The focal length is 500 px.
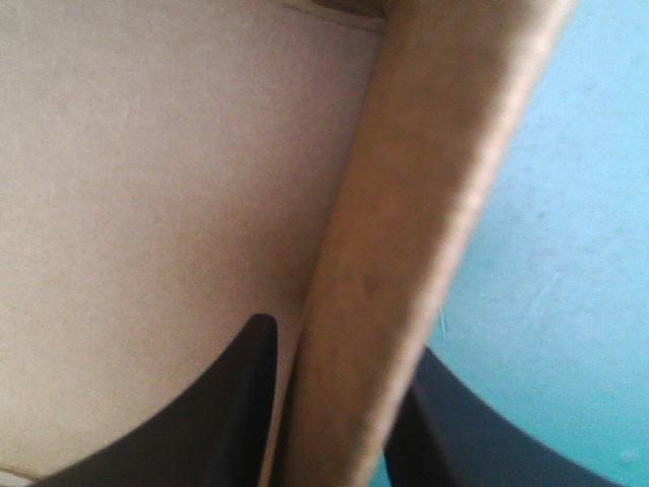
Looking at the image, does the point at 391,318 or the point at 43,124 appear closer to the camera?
the point at 391,318

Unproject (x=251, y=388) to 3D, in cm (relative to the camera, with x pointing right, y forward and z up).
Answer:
(-1.2, 8.7, -2.9)

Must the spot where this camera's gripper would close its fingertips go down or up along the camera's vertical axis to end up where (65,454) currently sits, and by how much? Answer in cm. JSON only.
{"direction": "down", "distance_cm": 4.7}

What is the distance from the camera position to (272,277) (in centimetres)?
15.1

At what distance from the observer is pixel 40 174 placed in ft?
0.481

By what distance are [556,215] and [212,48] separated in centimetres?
10.6

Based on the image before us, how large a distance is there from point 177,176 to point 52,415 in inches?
3.67

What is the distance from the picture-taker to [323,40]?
0.438 feet

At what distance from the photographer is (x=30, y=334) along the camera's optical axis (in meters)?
0.160

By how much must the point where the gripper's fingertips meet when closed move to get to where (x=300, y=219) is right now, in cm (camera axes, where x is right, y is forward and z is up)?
(-0.8, 2.4, 3.2)

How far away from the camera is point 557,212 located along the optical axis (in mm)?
144

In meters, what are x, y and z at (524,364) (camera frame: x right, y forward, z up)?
(0.062, 0.155, -0.045)

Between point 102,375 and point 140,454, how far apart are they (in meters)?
0.109

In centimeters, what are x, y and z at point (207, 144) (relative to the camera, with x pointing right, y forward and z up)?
(-3.3, 14.2, 2.1)

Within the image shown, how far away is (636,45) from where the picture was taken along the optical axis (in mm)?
132

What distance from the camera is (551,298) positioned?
15.0 centimetres

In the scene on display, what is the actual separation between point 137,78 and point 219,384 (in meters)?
0.091

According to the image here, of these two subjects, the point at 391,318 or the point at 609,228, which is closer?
the point at 391,318

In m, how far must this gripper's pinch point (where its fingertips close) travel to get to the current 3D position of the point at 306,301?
0.024

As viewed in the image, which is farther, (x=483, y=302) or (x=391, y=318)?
(x=483, y=302)

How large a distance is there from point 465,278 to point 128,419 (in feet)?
0.386

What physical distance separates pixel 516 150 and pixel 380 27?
1.98 inches

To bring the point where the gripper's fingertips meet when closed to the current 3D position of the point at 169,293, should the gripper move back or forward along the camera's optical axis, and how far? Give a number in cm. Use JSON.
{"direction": "forward", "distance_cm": 3.1}

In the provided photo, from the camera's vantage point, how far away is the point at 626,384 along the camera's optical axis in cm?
15.5

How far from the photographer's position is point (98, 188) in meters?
0.147
